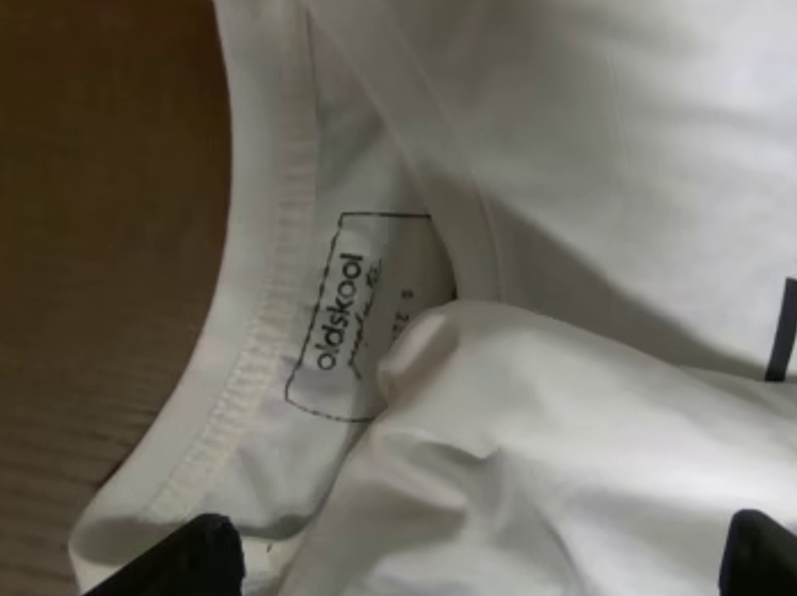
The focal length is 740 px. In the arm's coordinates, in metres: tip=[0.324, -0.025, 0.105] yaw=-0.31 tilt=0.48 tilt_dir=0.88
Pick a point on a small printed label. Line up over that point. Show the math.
Small printed label: pixel (343, 311)
Where the gripper would land: (388, 419)
Error right in the picture ≈ -0.010 m
Error up in the picture ≈ 0.026 m
Picture right, in the arm's axes = (cos(yaw), sin(yaw)) = (cos(-0.31), sin(-0.31)) = (0.952, -0.305)
Picture up, in the arm's axes = (-sin(yaw), cos(yaw)) = (0.305, 0.952)
Move = error right * picture right + error up * picture up = -0.010 * (0.952, -0.305) + 0.026 * (0.305, 0.952) = (-0.002, 0.028) m
Goal = tip + move = (0.324, -0.025) + (-0.002, 0.028) = (0.322, 0.003) m
Distance to move = sqrt((-0.002)^2 + 0.028^2) = 0.028 m
Lined up already (within 0.02 m)? 0.028 >= 0.02, so no
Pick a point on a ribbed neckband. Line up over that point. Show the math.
Ribbed neckband: pixel (245, 288)
Where the gripper would land: (388, 419)
Error right in the picture ≈ -0.038 m
Error up in the picture ≈ 0.032 m
Picture right, in the arm's axes = (cos(yaw), sin(yaw)) = (cos(-0.31), sin(-0.31)) = (0.952, -0.305)
Picture up, in the arm's axes = (-sin(yaw), cos(yaw)) = (0.305, 0.952)
Move = error right * picture right + error up * picture up = -0.038 * (0.952, -0.305) + 0.032 * (0.305, 0.952) = (-0.026, 0.042) m
Goal = tip + move = (0.324, -0.025) + (-0.026, 0.042) = (0.298, 0.017) m
Distance to move = sqrt((-0.026)^2 + 0.042^2) = 0.049 m
Lined up already (within 0.02 m)? 0.049 >= 0.02, so no
